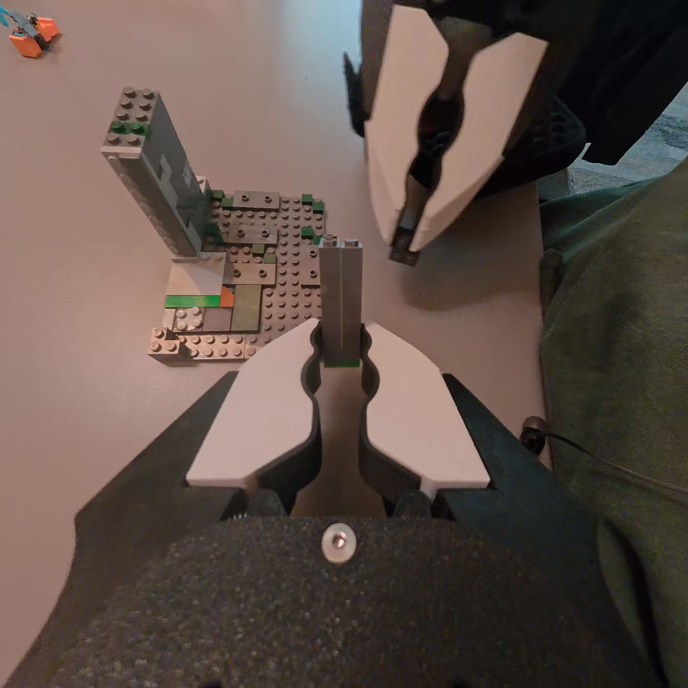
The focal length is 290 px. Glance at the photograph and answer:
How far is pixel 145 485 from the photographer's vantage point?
2.39 inches

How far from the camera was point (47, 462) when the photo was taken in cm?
14.3

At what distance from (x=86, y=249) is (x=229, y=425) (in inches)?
7.78

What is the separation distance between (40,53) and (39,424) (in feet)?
1.102

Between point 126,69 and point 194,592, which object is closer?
point 194,592

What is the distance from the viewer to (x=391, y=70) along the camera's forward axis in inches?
5.00

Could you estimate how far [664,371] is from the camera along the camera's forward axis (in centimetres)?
12.0

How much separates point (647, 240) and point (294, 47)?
14.15 inches

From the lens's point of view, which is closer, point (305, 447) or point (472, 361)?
point (305, 447)

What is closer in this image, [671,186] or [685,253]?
[685,253]

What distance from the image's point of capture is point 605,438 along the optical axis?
5.27 inches

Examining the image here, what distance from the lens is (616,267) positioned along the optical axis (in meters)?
0.151

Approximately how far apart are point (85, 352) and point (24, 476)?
2.55 inches

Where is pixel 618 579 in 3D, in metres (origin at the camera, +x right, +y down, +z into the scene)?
(0.119, 0.102, 0.125)

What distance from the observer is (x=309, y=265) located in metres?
0.197

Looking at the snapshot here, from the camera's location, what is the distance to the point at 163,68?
264 mm

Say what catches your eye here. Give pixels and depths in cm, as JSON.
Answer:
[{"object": "grey tower", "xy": [156, 167], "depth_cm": 13.9}, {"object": "worktop", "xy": [260, 93], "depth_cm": 26.5}, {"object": "baseplate", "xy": [294, 297], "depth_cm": 18.8}, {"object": "tall grey column", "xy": [342, 297], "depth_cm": 11.3}]

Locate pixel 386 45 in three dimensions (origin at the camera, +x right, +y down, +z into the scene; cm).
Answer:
(1.8, -12.9, 12.5)
